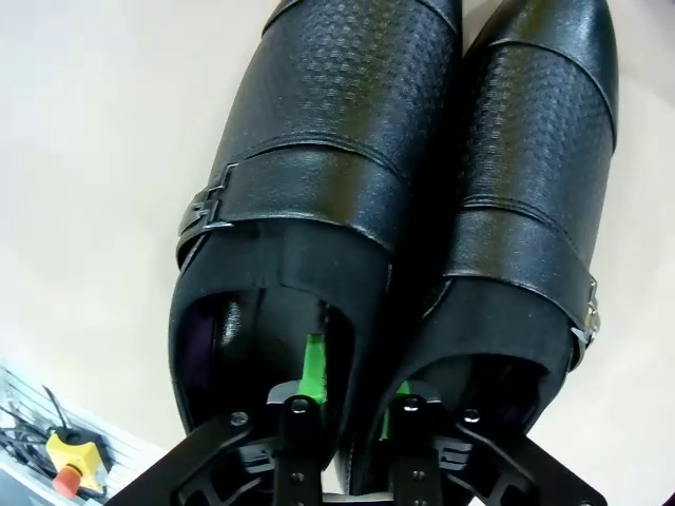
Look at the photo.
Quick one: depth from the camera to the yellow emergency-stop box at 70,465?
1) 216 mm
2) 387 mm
2)
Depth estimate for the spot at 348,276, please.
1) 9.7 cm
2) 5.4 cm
1)
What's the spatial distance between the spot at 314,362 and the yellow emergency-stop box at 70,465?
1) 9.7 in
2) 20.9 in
2)
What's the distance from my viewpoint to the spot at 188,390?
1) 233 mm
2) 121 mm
2)
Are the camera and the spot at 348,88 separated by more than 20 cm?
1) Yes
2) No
2)
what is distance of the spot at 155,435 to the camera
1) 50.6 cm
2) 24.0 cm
2)
